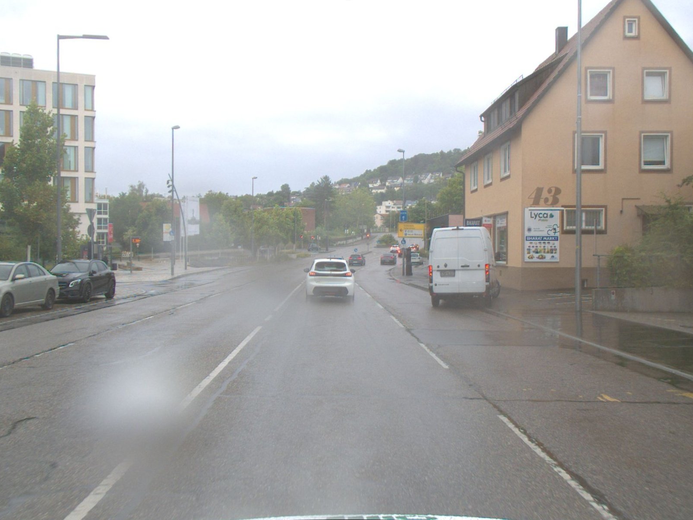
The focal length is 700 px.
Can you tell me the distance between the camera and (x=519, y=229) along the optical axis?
100 feet

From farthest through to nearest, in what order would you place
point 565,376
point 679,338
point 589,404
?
point 679,338, point 565,376, point 589,404

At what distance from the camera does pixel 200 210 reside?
78.8 meters

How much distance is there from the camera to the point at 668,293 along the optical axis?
22214 millimetres

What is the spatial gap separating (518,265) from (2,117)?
63.2 meters

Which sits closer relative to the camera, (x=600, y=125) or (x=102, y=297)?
(x=102, y=297)

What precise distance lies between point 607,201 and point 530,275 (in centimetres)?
452

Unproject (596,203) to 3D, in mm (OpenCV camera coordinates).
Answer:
(10839, -2311, 30301)

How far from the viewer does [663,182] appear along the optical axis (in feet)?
99.7

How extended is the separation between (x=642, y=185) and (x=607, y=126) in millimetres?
2888

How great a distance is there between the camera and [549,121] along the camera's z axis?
1191 inches

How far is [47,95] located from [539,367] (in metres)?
77.2

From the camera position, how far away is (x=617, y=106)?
30284 mm

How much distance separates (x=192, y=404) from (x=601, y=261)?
26.3 m

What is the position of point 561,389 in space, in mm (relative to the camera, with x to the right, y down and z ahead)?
(2608, 1502, 8501)

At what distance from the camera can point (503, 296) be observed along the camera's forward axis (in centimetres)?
2652

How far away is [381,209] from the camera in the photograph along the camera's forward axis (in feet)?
194

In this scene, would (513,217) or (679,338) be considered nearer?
(679,338)

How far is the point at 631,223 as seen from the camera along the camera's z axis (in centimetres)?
3042

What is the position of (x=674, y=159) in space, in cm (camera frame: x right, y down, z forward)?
(1423, -416, 3036)

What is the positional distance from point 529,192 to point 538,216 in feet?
3.47

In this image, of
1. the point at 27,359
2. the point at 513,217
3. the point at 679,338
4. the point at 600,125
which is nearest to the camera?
the point at 27,359

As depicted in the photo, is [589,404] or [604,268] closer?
[589,404]
